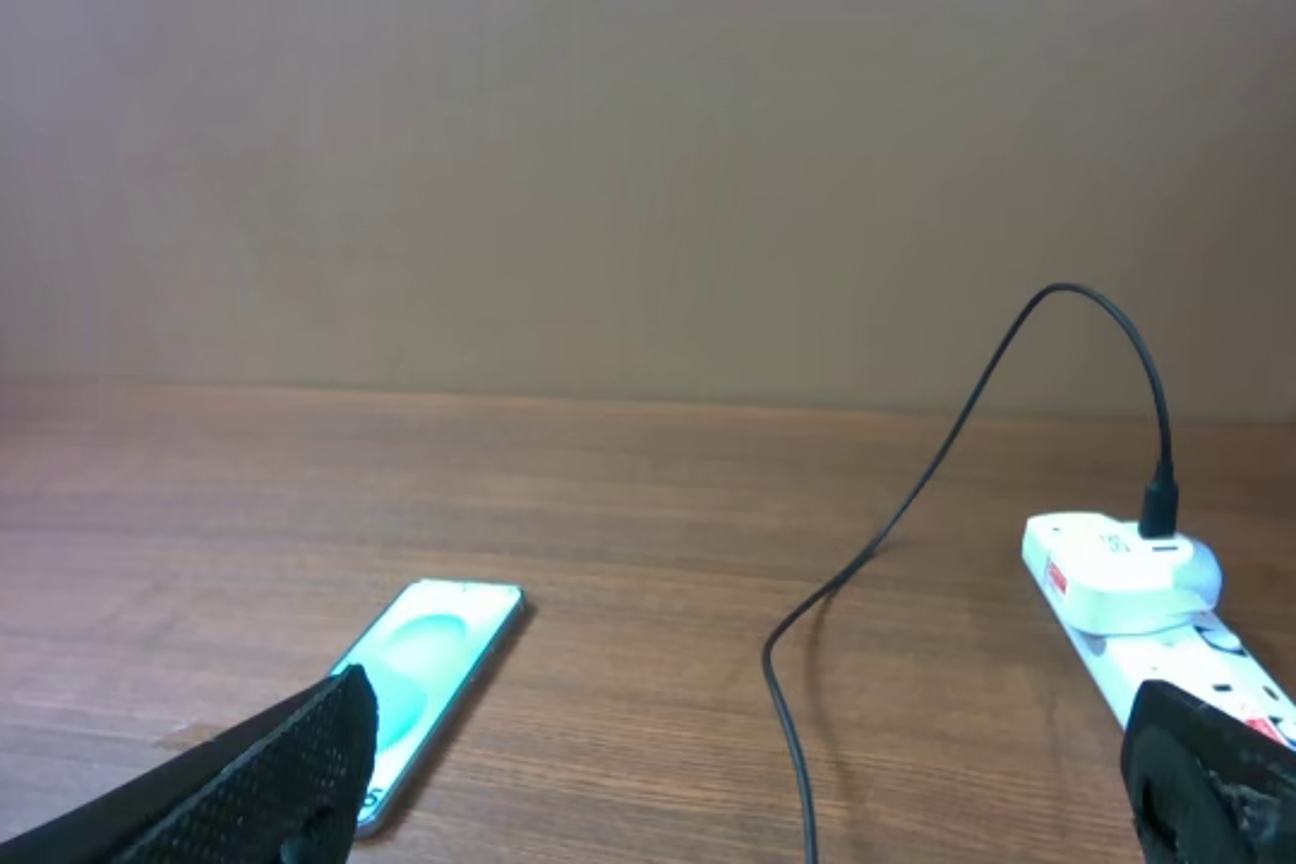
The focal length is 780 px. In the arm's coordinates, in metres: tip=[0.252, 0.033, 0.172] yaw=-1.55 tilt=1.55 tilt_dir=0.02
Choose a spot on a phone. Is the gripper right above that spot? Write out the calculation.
Phone: at (426, 646)
Spot straight below the gripper: below the image
Gap right in the image ≈ -0.160 m
Gap up in the image ≈ 0.220 m
Image right, in the arm's axes = (cos(yaw), sin(yaw)) = (cos(-1.55), sin(-1.55)) = (0.021, -1.000)
Image up, in the arm's axes = (-sin(yaw), cos(yaw)) = (1.000, 0.021)
Move = gap right * image right + gap up * image up = -0.160 * (0.021, -1.000) + 0.220 * (1.000, 0.021) = (0.217, 0.165) m
Goal = tip + move = (0.252, 0.033) + (0.217, 0.165) = (0.469, 0.198) m
Length of the move = sqrt(0.217^2 + 0.165^2) = 0.273 m
Lined up (within 0.02 m)? 0.273 >= 0.02, so no
